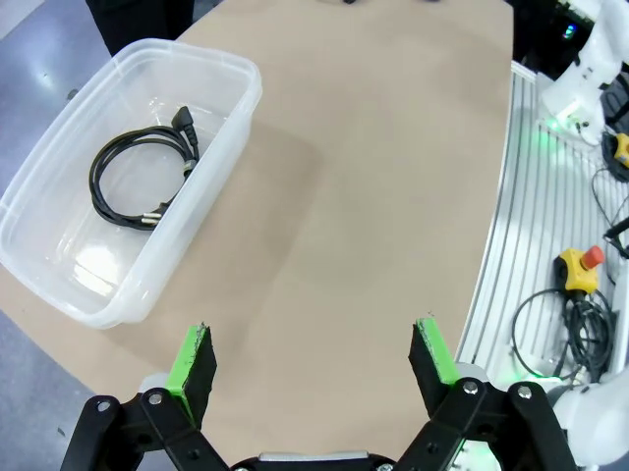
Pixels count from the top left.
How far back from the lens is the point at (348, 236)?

43.1 cm.

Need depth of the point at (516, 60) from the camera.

162.5 cm.

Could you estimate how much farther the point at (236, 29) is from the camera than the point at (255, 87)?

19.6 cm.

